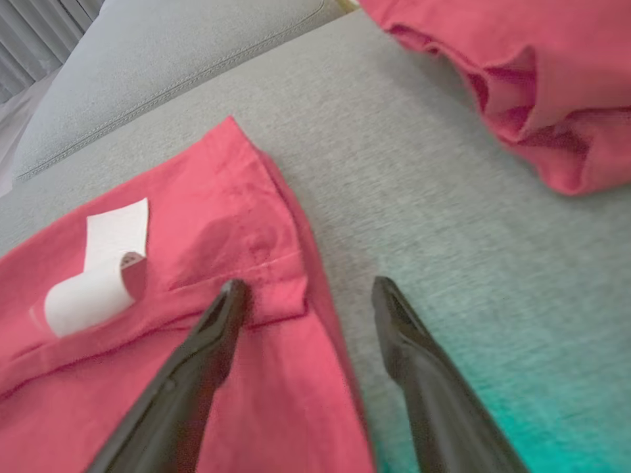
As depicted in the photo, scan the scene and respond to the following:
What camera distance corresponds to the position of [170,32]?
481 mm

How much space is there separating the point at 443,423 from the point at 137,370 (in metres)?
0.095

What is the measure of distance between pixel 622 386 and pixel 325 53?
222 mm

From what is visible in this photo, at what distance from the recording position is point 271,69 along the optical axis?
0.766ft

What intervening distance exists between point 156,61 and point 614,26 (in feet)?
1.627

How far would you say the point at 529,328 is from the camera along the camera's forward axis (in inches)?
3.24

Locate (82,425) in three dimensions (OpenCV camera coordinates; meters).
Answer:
(-0.075, 0.061, 0.095)

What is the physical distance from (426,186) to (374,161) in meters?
0.025

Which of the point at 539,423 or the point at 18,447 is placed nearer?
the point at 539,423

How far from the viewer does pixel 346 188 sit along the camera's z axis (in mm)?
129

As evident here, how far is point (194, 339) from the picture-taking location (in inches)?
3.15

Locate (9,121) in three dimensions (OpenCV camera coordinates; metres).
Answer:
(-2.234, -0.845, 2.278)

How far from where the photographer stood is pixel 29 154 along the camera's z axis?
17.18 inches

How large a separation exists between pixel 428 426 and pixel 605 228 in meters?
0.077

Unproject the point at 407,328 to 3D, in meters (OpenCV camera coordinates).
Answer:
(0.023, 0.023, 0.080)

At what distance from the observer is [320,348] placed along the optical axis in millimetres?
90

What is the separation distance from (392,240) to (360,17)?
21.8 cm

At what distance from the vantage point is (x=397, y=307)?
0.088 m

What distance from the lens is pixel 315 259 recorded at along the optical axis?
110 millimetres

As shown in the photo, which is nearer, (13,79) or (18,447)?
(18,447)

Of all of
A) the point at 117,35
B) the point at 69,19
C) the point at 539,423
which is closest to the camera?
the point at 539,423

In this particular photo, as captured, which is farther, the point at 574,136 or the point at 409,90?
the point at 409,90

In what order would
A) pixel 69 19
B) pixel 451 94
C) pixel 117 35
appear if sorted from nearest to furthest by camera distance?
1. pixel 451 94
2. pixel 117 35
3. pixel 69 19
